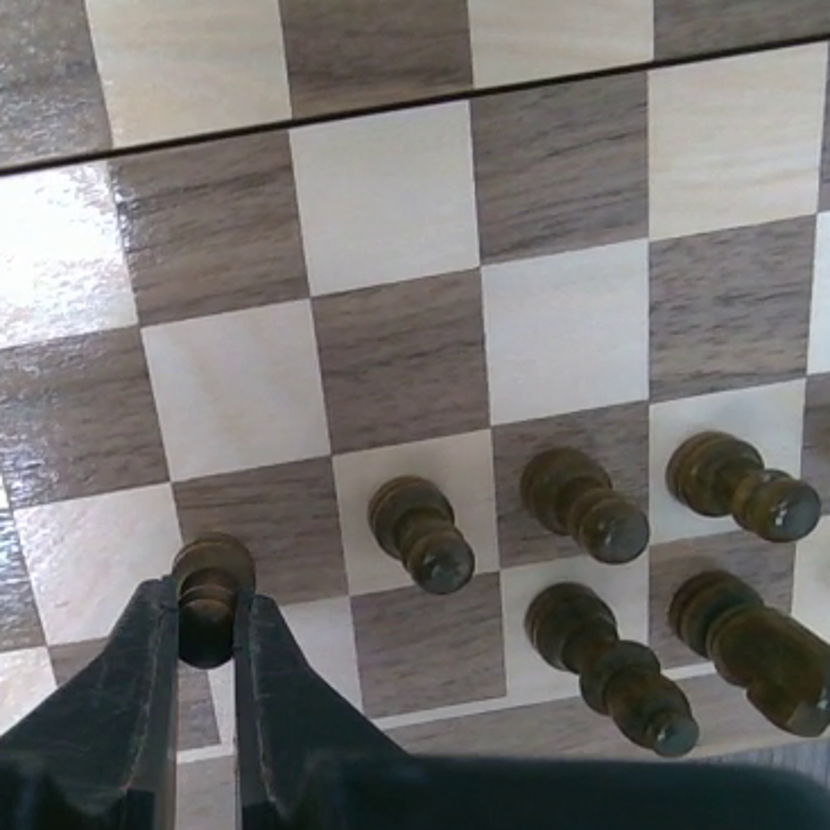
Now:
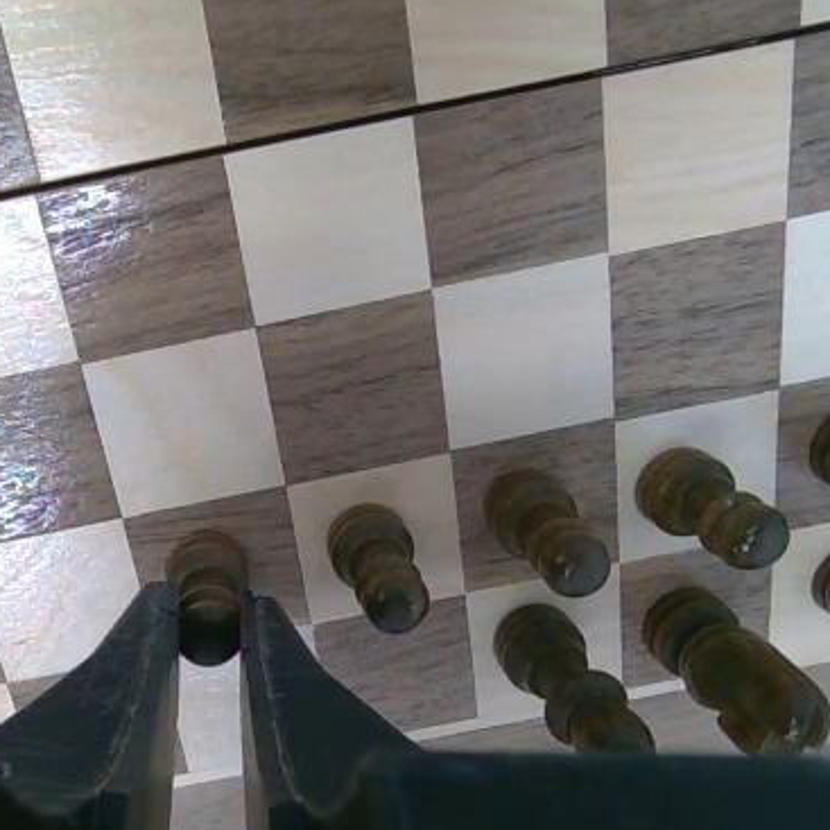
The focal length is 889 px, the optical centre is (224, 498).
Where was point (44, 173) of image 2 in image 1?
[116, 139]
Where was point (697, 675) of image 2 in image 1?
[726, 651]
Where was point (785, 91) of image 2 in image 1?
[819, 90]
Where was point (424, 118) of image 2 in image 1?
[479, 102]
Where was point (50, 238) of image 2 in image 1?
[119, 203]
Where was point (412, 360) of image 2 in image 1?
[459, 336]
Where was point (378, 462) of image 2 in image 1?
[421, 435]
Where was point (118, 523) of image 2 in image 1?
[167, 487]
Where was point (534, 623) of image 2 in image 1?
[566, 600]
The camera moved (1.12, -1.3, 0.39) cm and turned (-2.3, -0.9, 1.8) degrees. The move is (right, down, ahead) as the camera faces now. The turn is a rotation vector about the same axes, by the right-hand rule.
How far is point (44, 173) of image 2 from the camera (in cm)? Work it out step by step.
Same point in image 1: (116, 139)
Lens distortion: small
With the camera's turn undone = (116, 139) rotated by (2.3, 0.9, -1.8) degrees = (116, 101)
Shift in x = 116 - 44 = 72 px
Pixels from centre = 116 - 224 = -108 px
Depth = (focal length * move right - pixels from centre * move ahead) / shift = (889 * 1.12 - (-108) * 0.39) / 72 = (995.68 - (-42.12)) / 72 = 1037.8 / 72 = 14.4 cm
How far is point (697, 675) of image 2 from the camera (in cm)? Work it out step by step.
Same point in image 1: (726, 651)
Lens distortion: small
With the camera's turn undone = (726, 651) rotated by (2.3, 0.9, -1.8) degrees = (746, 600)
Shift in y = 600 - 675 = -75 px
Pixels from centre = 600 - 498 = 102 px
Depth = (focal length * move down - pixels from centre * move ahead) / shift = (889 * (-1.3) - 102 * 0.39) / (-75) = (-1155.7 - 39.78) / (-75) = -1195.48 / (-75) = 15.9 cm
